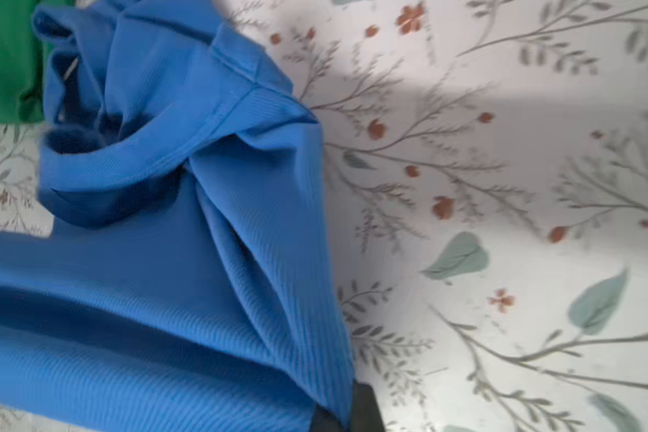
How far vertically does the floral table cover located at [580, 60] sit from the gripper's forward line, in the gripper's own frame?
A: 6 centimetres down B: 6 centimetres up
B

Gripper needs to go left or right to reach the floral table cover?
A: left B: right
B

